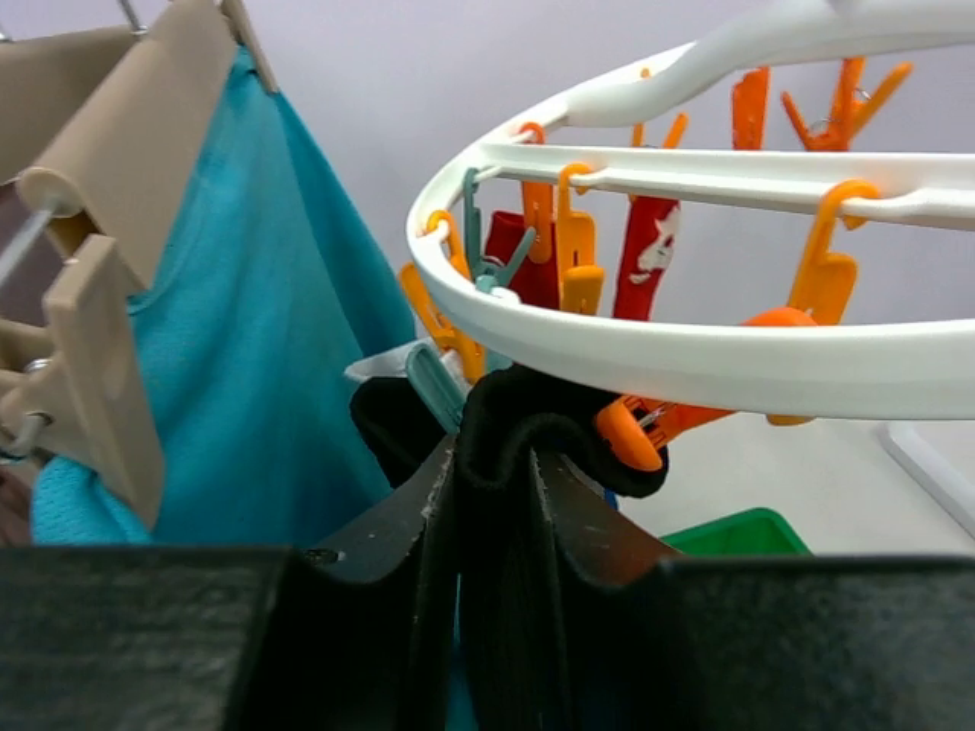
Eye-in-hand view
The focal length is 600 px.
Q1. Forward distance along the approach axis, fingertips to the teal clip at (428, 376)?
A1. Roughly 3.4 cm.

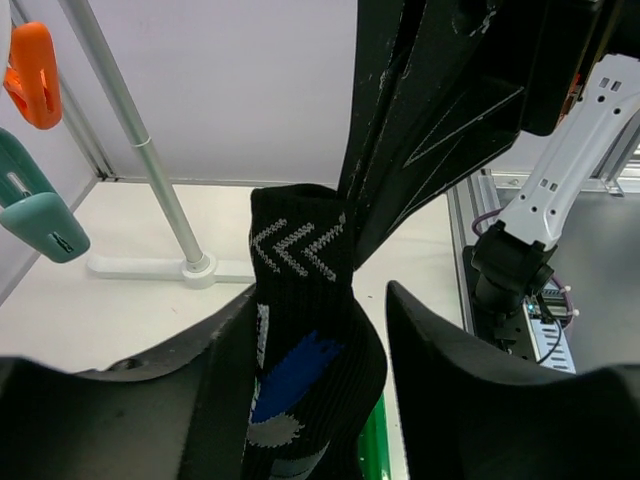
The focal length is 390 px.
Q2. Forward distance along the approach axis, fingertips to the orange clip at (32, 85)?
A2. Roughly 7.2 cm.

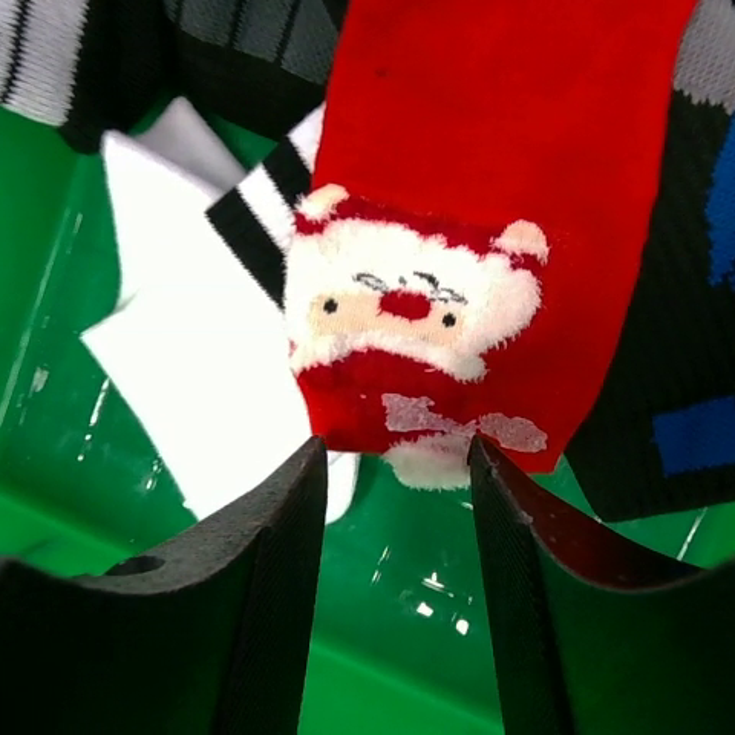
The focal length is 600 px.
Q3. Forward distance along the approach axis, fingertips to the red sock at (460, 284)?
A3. Roughly 2.5 cm.

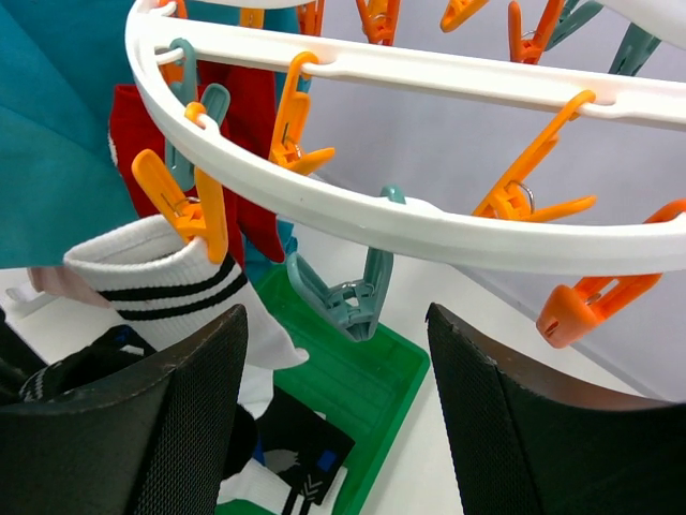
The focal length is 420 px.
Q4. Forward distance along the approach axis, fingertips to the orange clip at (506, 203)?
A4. Roughly 4.8 cm.

